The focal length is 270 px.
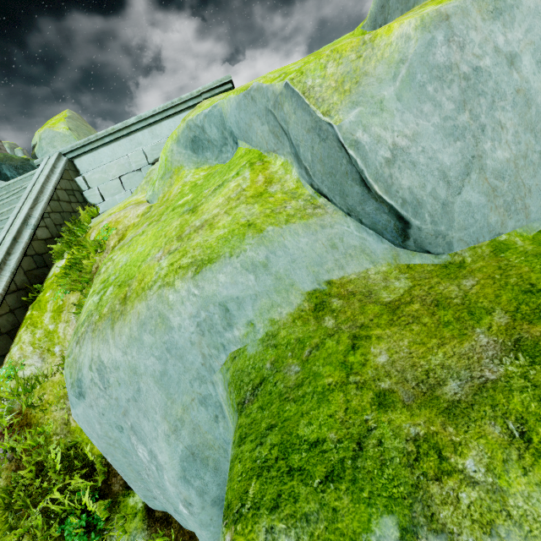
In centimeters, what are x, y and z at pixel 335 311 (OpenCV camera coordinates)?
(50, 32, 208)

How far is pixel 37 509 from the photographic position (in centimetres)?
325

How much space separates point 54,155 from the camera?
7605 millimetres

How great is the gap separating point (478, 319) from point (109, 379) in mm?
2984

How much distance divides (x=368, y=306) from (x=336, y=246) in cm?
63

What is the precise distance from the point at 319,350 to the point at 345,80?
2085 millimetres

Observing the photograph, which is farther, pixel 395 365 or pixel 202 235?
pixel 202 235

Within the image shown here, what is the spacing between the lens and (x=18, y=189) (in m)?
7.34

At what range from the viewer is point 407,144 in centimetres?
194

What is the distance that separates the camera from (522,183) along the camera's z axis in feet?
6.22

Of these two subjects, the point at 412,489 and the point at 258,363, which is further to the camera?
the point at 258,363

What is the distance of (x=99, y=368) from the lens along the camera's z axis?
258 cm

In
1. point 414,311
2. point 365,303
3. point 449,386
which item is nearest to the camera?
point 449,386

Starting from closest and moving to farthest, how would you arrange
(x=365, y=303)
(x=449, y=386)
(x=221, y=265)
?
(x=449, y=386) → (x=365, y=303) → (x=221, y=265)

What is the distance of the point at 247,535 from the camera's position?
1321mm

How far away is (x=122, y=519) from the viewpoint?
10.7 feet

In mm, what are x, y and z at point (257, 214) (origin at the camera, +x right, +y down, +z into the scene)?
(-124, -534, 2570)

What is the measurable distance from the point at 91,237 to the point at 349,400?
19.1 feet

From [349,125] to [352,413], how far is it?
6.35 feet

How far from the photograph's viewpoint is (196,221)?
10.1ft

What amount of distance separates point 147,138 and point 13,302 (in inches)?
211

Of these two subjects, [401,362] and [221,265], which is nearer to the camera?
[401,362]

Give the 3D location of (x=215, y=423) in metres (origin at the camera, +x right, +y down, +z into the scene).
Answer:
(-0.50, 1.39, 2.45)
